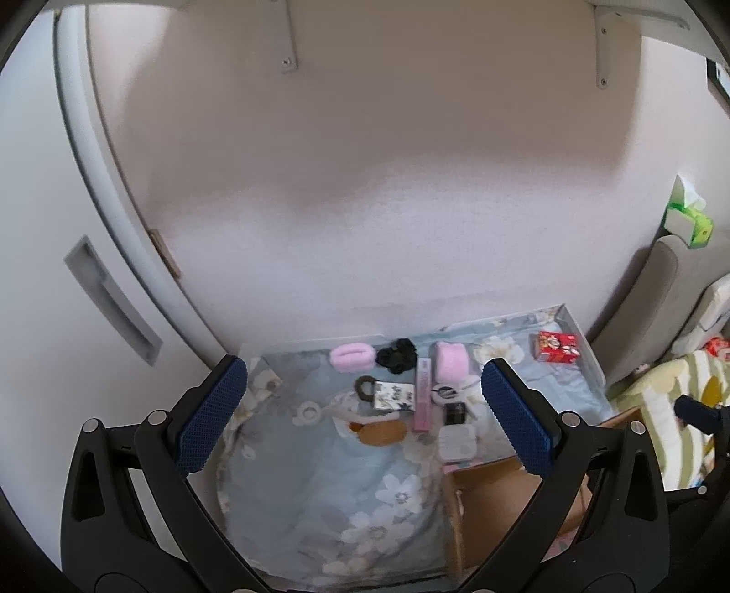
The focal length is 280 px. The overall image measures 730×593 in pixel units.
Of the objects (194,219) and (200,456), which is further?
(194,219)

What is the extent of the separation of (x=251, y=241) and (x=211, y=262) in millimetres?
86

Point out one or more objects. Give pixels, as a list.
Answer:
- recessed handle [109, 300]

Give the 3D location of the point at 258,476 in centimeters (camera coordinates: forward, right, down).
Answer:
(36.4, -17.2, 30.3)

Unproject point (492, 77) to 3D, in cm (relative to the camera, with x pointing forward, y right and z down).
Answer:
(21.3, 14.0, -23.3)

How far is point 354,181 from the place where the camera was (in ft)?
1.000

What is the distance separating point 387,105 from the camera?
24.5 cm

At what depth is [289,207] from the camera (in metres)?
0.326

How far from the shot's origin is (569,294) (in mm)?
423

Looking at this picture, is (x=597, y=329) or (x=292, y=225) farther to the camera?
(x=597, y=329)

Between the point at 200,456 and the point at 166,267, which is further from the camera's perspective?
the point at 166,267

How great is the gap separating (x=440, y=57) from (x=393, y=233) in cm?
22.5

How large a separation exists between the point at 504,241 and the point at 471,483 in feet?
1.140

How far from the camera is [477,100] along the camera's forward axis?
0.770ft

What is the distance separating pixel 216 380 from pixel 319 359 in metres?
0.446

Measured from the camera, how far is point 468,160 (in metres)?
0.283

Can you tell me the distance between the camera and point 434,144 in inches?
10.76

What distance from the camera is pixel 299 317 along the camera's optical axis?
0.464 m
